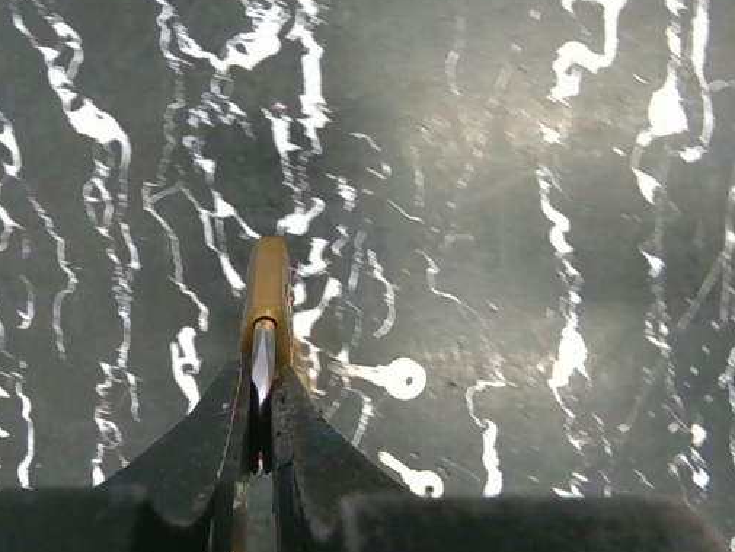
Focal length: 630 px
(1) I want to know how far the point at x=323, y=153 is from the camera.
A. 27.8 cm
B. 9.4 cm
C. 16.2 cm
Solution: A
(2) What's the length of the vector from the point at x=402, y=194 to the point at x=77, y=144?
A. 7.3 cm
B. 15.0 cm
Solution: B
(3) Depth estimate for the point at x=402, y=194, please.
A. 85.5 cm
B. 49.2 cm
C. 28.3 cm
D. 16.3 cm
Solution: C
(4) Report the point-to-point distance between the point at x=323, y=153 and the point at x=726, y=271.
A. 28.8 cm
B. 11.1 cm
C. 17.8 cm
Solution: C
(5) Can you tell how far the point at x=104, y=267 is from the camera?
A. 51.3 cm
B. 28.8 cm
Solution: B
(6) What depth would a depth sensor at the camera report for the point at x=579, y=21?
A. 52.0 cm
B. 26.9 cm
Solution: B
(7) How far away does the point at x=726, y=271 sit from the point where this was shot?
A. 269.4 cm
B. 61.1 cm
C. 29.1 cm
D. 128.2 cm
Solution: C
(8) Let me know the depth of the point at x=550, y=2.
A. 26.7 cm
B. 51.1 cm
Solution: A
